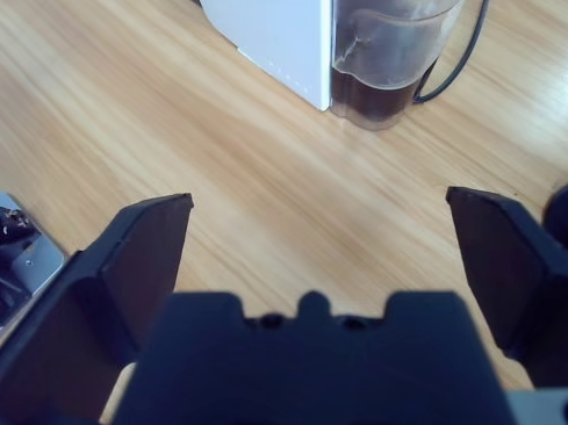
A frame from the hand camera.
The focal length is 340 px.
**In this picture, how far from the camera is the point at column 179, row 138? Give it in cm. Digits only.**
36.7

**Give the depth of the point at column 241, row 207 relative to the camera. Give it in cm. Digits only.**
34.1

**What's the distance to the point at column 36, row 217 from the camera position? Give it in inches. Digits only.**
14.1

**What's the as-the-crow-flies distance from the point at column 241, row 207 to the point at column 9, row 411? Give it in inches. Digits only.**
11.2

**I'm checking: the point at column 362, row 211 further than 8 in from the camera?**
yes

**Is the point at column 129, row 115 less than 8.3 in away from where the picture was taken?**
no

